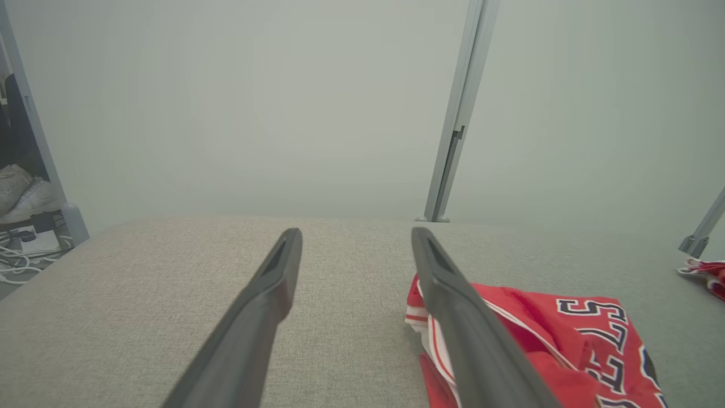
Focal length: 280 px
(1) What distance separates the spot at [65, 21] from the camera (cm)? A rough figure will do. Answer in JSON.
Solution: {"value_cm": 53}
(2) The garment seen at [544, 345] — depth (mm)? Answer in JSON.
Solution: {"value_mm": 185}
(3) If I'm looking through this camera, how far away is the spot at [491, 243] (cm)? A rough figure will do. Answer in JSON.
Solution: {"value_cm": 43}
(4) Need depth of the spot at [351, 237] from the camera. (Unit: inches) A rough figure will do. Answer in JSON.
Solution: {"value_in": 16}
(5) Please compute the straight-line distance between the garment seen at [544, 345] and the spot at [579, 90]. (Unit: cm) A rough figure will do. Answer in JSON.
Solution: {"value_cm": 80}
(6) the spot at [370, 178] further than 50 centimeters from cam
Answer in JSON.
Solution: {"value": true}
